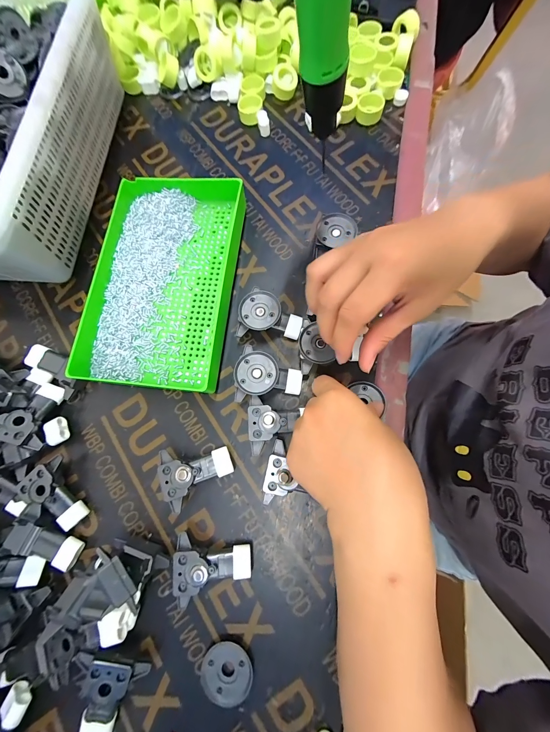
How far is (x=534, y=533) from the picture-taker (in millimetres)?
183

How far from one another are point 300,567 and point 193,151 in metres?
0.52

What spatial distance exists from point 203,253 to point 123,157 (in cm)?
21.7

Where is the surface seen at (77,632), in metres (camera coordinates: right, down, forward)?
(-0.164, 0.222, 0.226)

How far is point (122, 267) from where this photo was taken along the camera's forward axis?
12.28 inches

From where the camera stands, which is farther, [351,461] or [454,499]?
[454,499]

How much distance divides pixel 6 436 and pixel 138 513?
14.3cm

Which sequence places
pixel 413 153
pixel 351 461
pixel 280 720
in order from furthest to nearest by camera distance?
1. pixel 413 153
2. pixel 280 720
3. pixel 351 461

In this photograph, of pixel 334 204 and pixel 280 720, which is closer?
pixel 280 720

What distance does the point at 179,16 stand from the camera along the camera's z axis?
0.37 m

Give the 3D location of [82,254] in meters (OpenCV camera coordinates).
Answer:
(-0.248, -0.144, 0.350)

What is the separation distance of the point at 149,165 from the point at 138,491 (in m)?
0.42

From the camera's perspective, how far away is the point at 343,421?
0.590 ft

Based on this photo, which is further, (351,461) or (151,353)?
(151,353)

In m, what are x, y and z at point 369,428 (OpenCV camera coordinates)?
(0.061, 0.040, 0.176)

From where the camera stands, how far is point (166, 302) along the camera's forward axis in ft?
1.01

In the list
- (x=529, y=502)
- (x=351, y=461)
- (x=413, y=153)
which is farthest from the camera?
(x=413, y=153)

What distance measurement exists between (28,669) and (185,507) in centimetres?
18.1

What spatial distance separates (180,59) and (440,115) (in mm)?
652

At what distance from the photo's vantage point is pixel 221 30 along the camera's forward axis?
1.242ft

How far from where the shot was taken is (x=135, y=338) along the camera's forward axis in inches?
11.77

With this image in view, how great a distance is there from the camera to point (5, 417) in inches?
10.41

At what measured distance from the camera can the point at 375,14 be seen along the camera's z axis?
38.2 centimetres
